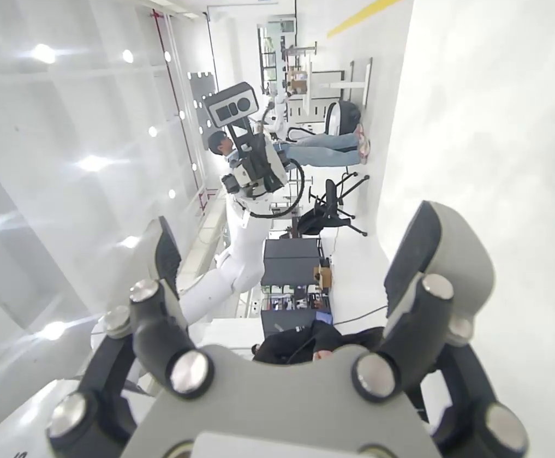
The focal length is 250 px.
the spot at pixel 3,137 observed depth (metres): 2.4
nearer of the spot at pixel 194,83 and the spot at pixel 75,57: spot at pixel 75,57
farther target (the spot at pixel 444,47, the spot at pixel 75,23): spot at pixel 75,23
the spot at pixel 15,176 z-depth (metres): 2.6
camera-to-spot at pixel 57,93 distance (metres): 2.9
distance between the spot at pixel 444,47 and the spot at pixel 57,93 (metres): 4.1
